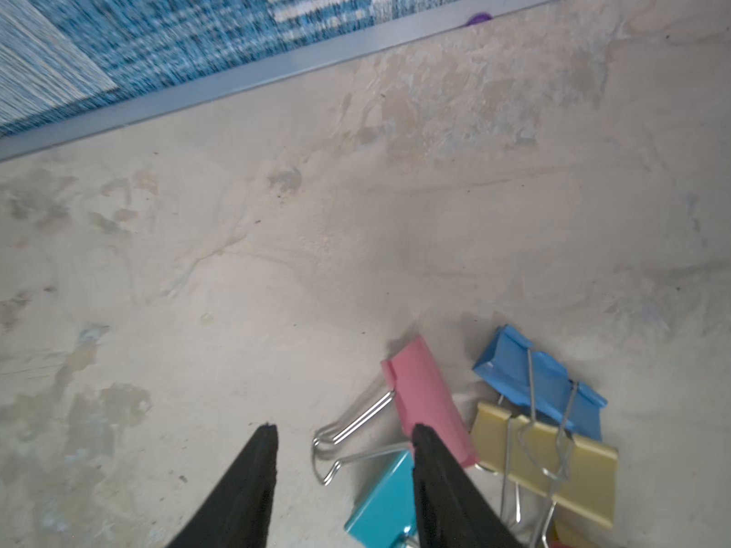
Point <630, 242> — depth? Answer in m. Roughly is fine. 0.16 meters
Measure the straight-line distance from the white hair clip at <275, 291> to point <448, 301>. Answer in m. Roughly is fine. not found
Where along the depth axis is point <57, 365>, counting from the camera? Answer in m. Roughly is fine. 0.19 meters
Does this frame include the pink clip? yes
